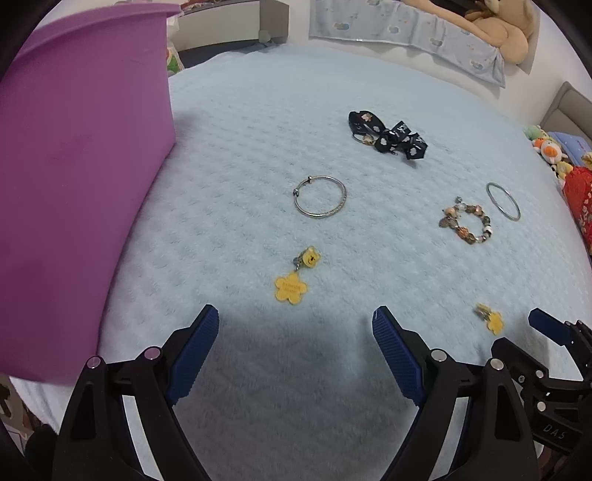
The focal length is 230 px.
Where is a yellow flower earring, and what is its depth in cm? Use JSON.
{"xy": [291, 288], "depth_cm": 14.2}
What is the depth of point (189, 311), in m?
0.13
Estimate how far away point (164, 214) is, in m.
0.17
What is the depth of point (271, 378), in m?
0.11
